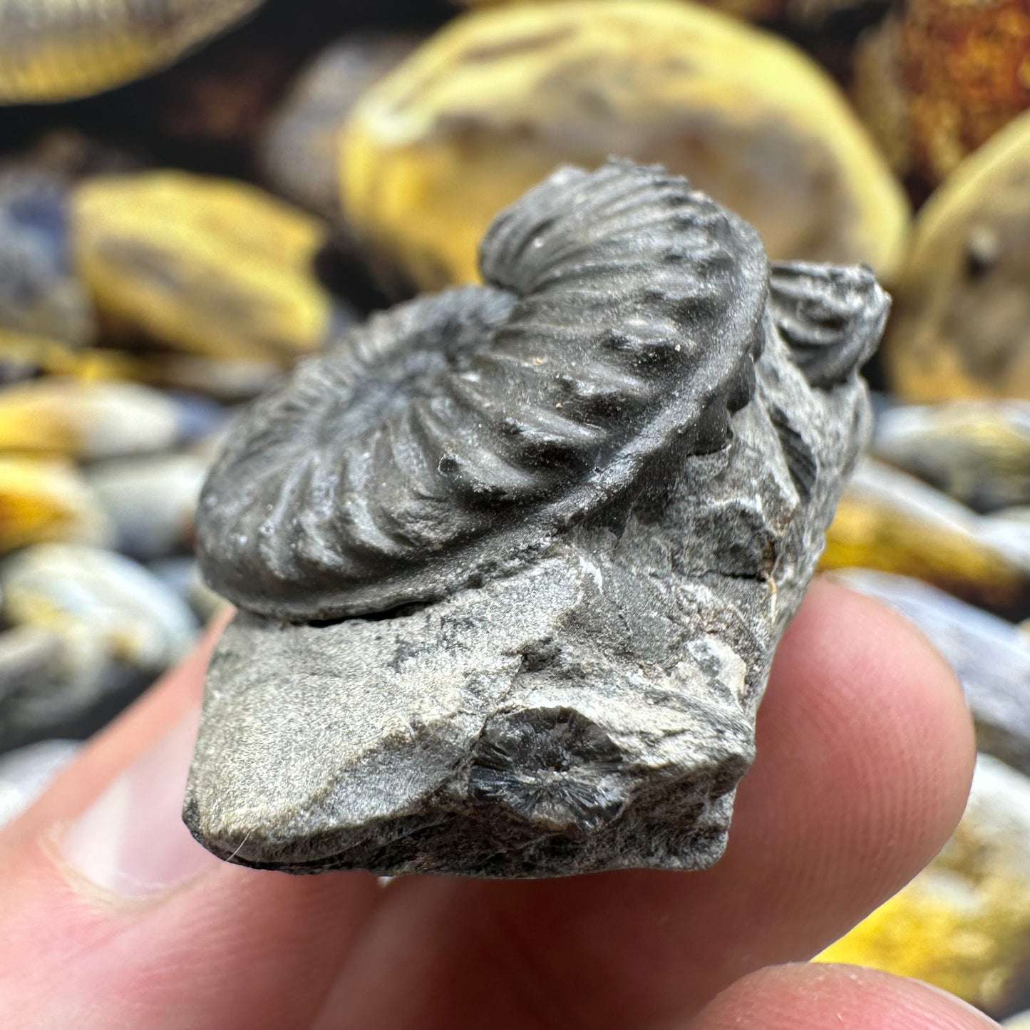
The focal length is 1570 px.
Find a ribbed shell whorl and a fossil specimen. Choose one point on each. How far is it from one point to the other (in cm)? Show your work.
Ribbed shell whorl: at (495, 405), depth ~ 7.8 cm
Fossil specimen: at (529, 548), depth ~ 7.7 cm
Offset in the image plane ~ 0.7 cm
Depth offset = 7.8 - 7.7 = 0.1 cm
Straight-line distance = sqrt(offset in the image plane**2 + depth offset**2) = sqrt(0.7**2 + 0.1**2) = 0.7 cm
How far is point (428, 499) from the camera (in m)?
0.08
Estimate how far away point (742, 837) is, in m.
0.10
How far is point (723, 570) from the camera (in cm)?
8.0
